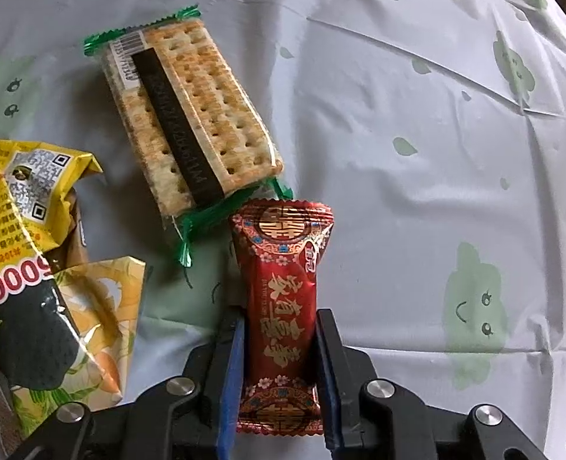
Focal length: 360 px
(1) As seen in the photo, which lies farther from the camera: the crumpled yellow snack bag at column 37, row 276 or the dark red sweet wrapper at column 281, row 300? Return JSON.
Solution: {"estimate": "dark red sweet wrapper"}
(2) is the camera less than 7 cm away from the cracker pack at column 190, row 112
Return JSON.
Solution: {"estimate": false}
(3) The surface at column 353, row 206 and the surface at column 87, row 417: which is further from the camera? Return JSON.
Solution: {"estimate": "surface at column 353, row 206"}
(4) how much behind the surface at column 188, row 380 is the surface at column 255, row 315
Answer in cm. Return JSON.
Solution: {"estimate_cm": 3}
